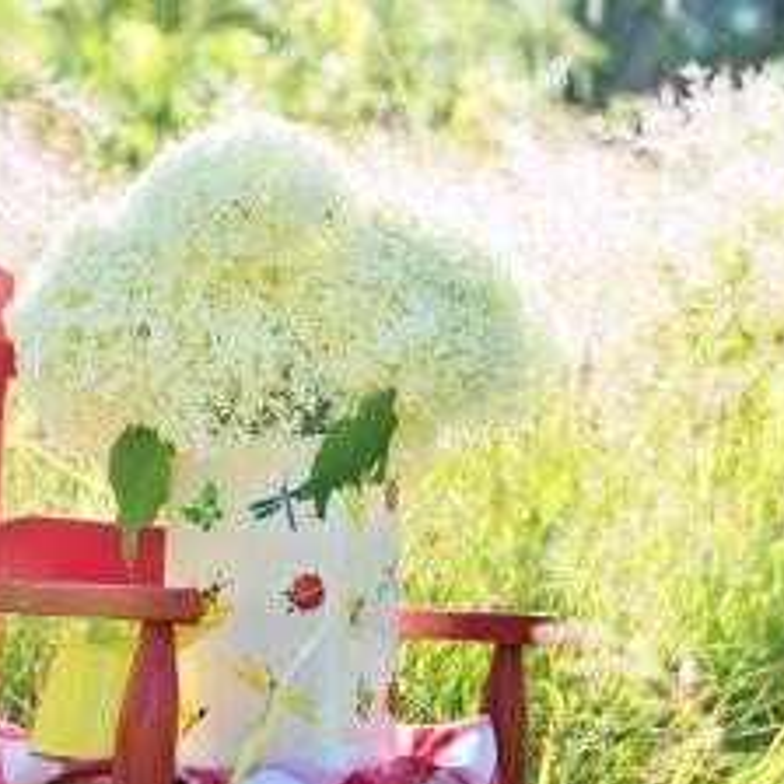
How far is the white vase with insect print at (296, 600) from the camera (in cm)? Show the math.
Edge pixels: (291, 437), (291, 769)
True span ≈ 34.0 cm
Apparent span = 769 − 437 = 332 px
Focal length ≈ 2370 px
Distance = focal length × true span / apparent span = 2370 × 34.0 / 332 = 242.7 cm
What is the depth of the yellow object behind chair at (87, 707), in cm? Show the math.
Edge pixels: (92, 641), (68, 759)
True span ≈ 12.5 cm
Apparent span = √((92 − 68)² + (759 − 641)²) = 120 px
Distance = focal length × true span / apparent span = 2370 × 12.5 / 120 = 246.9 cm
